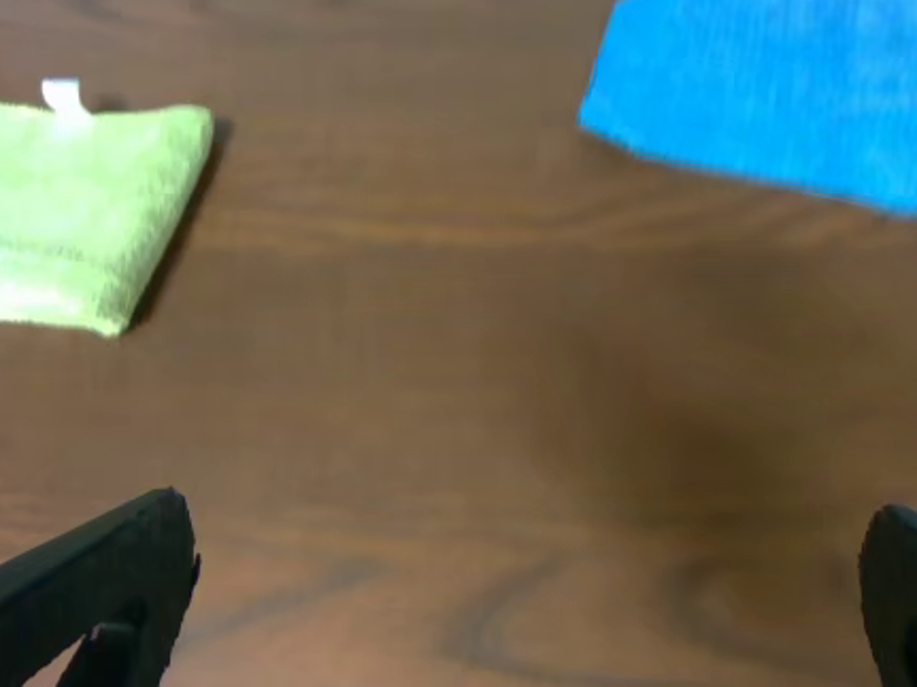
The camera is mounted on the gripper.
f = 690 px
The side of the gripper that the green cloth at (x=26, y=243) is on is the left.
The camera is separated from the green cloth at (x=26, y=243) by 15.2in.
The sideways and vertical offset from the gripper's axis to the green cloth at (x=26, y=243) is 11.1in to the left and 2.3in down.
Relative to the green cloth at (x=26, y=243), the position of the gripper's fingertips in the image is lower.
